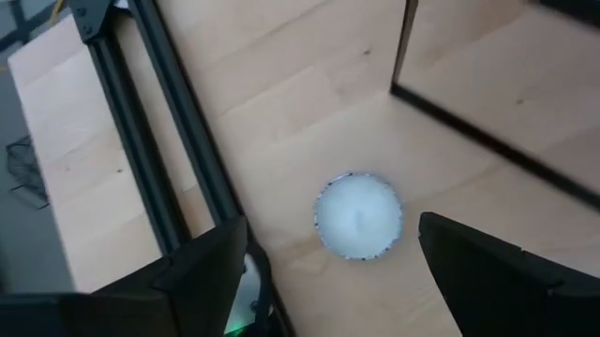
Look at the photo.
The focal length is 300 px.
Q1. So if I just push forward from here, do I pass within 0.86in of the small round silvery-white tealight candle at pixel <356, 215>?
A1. no

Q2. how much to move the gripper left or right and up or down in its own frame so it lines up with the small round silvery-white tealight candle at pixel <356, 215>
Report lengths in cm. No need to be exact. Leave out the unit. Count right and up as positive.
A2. 3, -4

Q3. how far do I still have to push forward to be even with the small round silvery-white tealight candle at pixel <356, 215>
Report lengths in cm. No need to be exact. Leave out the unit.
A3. 8

